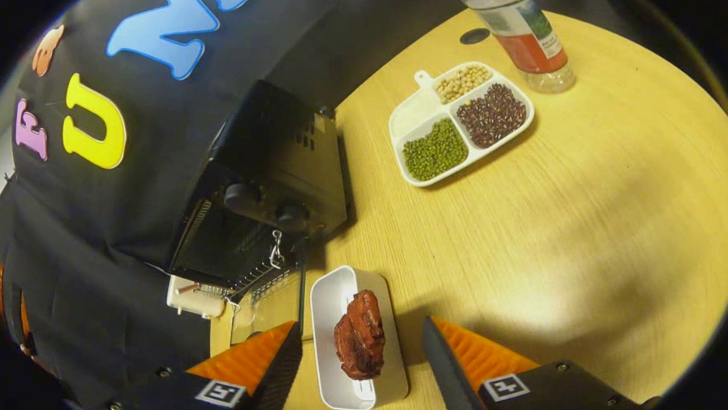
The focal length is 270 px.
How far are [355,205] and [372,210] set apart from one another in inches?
1.54

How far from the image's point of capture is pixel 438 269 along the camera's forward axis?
8.29 inches

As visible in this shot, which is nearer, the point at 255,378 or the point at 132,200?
the point at 255,378

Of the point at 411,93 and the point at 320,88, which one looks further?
the point at 320,88

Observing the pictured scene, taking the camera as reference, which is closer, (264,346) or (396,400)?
(264,346)

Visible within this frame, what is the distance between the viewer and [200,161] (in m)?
0.574

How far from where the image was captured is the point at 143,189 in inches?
22.89

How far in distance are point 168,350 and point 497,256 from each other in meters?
1.392

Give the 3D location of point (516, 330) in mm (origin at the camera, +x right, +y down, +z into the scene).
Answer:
(107, 97, 138)

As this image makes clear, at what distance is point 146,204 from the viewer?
62.4 centimetres

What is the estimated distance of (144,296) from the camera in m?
0.702

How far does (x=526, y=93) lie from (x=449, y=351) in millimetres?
254

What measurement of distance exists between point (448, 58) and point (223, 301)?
2.690 feet

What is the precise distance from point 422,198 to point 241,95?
46.4cm

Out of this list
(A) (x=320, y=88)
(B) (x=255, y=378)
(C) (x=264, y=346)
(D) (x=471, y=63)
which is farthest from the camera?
(A) (x=320, y=88)

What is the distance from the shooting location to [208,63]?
395 mm

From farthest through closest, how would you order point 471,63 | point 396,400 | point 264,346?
point 471,63 > point 396,400 > point 264,346

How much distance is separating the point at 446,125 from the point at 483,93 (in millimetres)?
57

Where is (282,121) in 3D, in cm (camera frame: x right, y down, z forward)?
(-11.2, -13.2, 33.1)

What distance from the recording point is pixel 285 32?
1.204ft

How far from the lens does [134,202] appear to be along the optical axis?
0.603 metres

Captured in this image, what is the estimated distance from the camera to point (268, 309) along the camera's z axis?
41.9 cm

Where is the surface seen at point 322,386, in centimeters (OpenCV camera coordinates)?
(-3.7, 19.1, 18.3)
